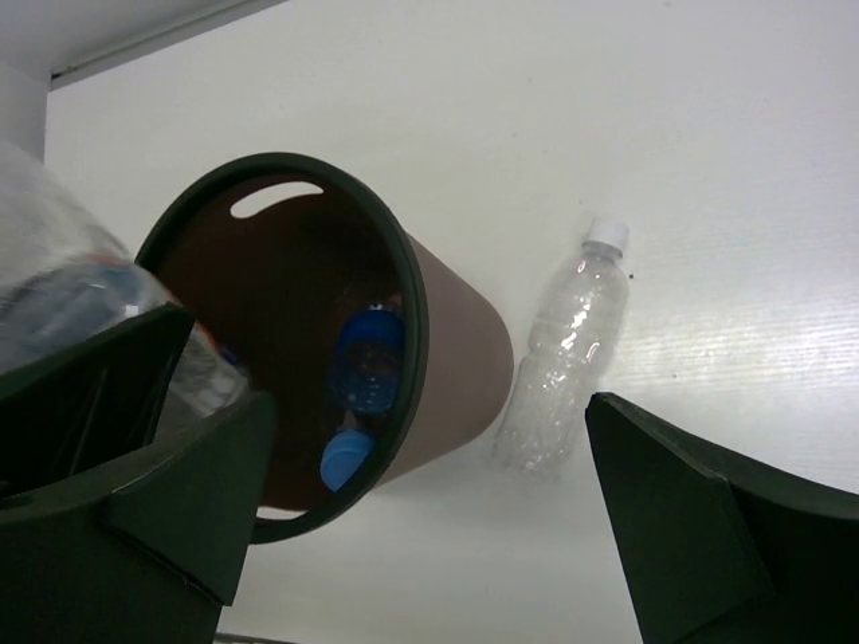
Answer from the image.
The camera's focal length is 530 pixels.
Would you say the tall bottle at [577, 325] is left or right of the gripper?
right
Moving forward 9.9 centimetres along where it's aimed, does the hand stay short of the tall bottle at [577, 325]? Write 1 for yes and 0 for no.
1
